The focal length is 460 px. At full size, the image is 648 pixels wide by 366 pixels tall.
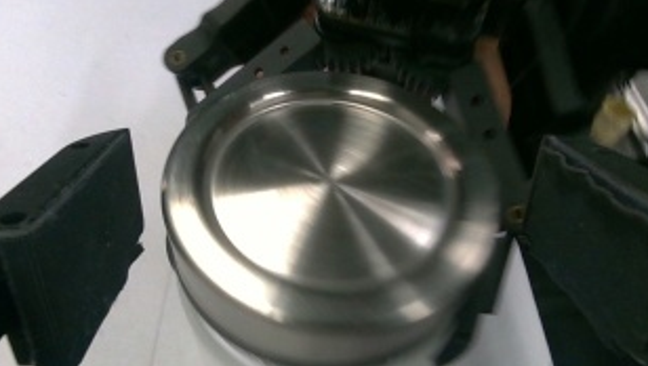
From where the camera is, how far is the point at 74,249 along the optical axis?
74 millimetres

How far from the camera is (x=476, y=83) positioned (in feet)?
0.441

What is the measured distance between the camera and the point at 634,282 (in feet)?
0.234

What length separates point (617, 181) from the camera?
0.076m

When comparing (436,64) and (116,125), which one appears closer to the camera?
(436,64)

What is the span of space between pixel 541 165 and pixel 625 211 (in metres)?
0.021

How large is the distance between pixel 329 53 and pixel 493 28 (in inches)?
1.93

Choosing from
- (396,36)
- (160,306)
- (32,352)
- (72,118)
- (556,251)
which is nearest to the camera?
(32,352)

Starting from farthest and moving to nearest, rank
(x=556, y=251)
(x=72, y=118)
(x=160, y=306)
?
1. (x=72, y=118)
2. (x=160, y=306)
3. (x=556, y=251)

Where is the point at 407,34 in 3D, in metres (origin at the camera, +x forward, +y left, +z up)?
(0.135, -0.024, 0.043)

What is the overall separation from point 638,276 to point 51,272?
0.296 ft

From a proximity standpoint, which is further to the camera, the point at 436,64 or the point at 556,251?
the point at 436,64

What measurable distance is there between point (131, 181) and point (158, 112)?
9.35 inches

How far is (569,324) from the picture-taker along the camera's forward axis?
0.250m

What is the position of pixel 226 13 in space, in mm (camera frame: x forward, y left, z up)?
(152, 33, 56)

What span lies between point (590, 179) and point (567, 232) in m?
0.011

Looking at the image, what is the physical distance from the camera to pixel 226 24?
153 millimetres

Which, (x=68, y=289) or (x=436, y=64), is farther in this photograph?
(x=436, y=64)

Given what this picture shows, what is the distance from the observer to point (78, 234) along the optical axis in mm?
75

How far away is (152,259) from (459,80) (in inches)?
7.42

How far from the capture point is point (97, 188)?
82 millimetres

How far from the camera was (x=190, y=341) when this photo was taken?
222 millimetres

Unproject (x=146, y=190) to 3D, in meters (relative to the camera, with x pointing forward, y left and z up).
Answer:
(0.274, 0.109, -0.005)
